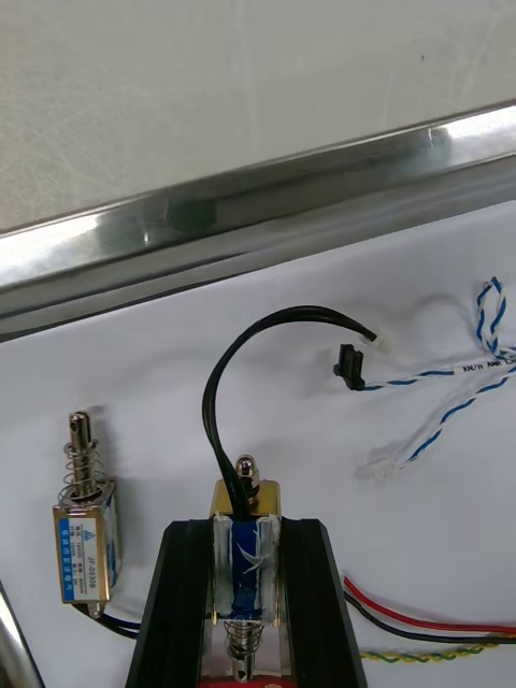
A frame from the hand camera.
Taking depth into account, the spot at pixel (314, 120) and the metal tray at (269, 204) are 4.7 centimeters apart.
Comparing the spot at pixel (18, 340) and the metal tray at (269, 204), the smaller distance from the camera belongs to the metal tray at (269, 204).
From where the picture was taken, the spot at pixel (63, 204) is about 11.6 centimeters away.
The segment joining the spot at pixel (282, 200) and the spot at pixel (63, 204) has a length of 6.3 centimeters.
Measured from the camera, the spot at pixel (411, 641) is 15.3 centimeters away.
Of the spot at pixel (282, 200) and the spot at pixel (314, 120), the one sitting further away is the spot at pixel (314, 120).
